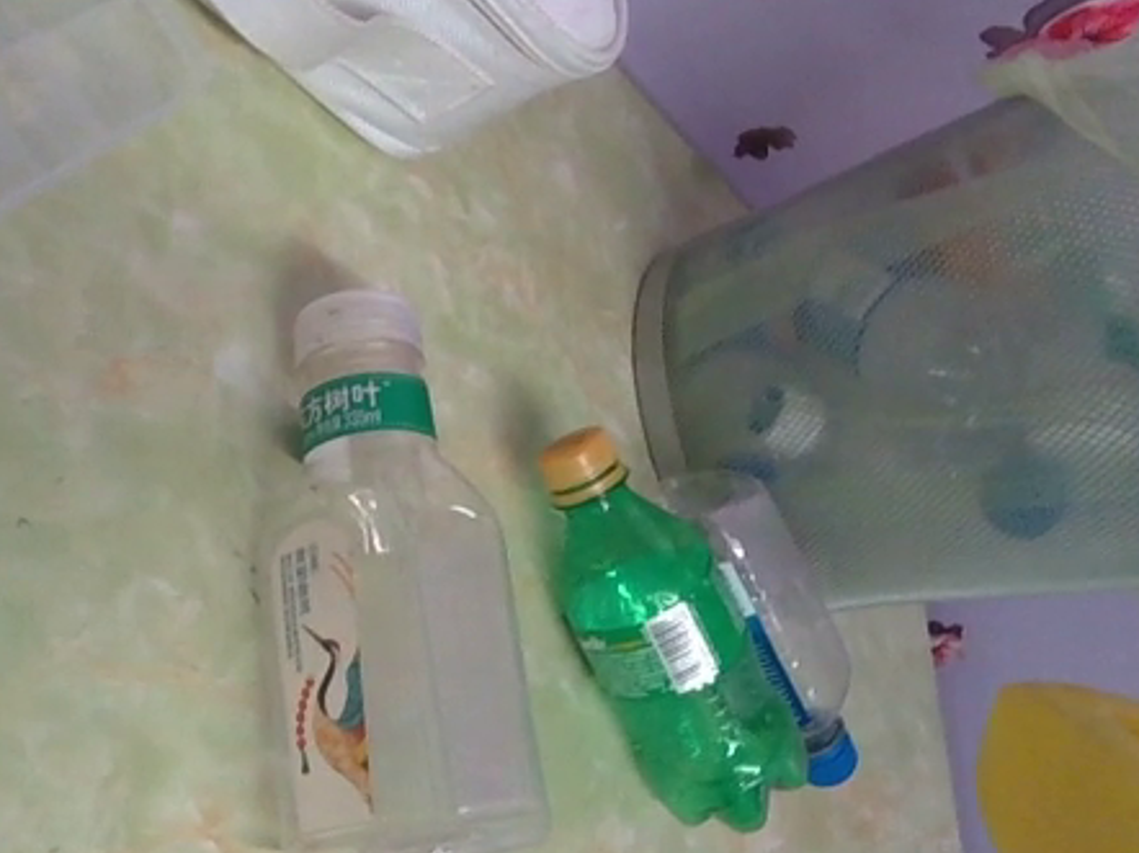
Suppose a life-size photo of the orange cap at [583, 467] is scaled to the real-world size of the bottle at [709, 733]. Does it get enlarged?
Yes

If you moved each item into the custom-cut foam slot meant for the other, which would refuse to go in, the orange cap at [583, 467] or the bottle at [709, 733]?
The bottle

